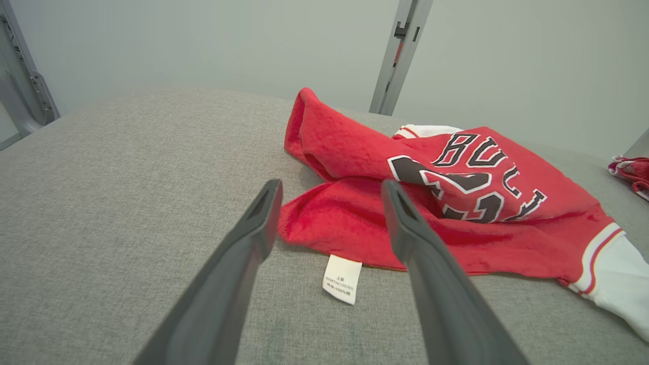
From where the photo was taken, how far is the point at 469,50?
2.153ft

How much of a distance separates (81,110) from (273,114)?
262 millimetres

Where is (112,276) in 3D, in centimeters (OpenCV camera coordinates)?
(-14.1, 6.8, 15.8)

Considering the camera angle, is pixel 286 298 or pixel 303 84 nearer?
pixel 286 298

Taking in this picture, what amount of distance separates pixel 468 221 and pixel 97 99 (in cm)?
51.5

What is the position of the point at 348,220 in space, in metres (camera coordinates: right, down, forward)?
(0.020, 0.039, 0.205)

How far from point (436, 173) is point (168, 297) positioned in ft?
0.665

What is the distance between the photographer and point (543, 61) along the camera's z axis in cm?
67.3

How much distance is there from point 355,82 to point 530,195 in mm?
569

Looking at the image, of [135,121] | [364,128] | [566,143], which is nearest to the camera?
[364,128]

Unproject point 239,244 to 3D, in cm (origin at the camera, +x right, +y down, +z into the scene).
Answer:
(-2.5, 2.1, 7.2)

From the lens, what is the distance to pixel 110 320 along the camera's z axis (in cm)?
14.0

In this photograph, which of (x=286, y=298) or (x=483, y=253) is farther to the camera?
(x=483, y=253)

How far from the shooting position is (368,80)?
70.1cm

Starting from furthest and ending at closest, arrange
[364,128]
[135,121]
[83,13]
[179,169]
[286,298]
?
[83,13] → [135,121] → [179,169] → [364,128] → [286,298]

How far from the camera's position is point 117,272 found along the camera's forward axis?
0.523ft

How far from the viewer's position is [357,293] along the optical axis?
0.584ft

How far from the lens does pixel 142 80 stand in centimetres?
68.8

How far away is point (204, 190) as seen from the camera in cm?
22.5

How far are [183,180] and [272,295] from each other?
139mm

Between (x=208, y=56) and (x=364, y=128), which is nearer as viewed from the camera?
(x=364, y=128)

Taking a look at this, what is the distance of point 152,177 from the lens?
228 millimetres

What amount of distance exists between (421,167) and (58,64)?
1.004m
